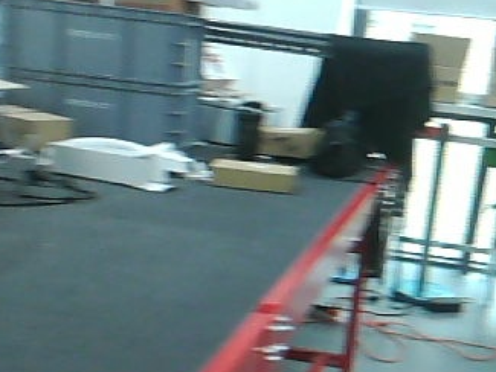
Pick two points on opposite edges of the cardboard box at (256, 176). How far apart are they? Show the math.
Actual size ≈ 21.9 cm
Endpoints: (215, 171), (296, 181)
Size in pixels = √((296 − 215)² + (181 − 171)²) = 82 px
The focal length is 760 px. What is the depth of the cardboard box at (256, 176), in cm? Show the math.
Depth = focal length × actual size / size in pixels = 760 × 21.9 / 82 = 203.0 cm
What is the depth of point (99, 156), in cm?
187.6
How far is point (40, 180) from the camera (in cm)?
179.8
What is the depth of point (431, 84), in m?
2.46
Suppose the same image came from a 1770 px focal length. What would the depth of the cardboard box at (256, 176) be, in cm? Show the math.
Depth = focal length × actual size / size in pixels = 1770 × 21.9 / 82 = 472.7 cm
